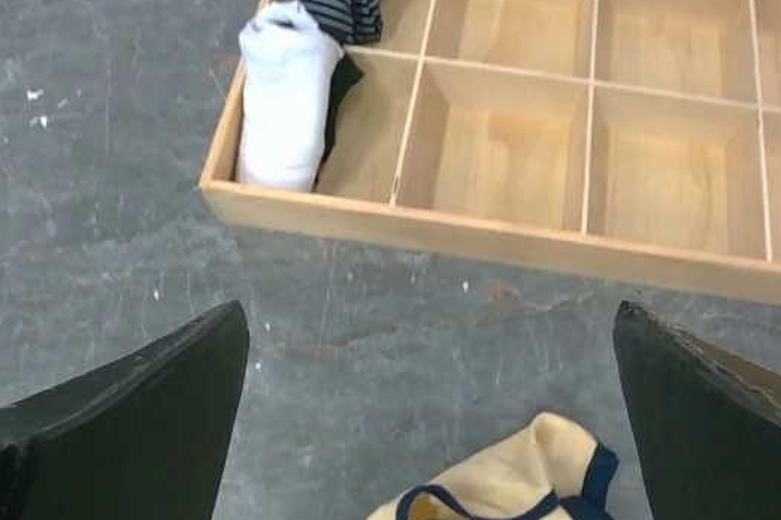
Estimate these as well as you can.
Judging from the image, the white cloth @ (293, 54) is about 12 cm long.
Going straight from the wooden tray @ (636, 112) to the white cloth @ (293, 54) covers 22 cm.
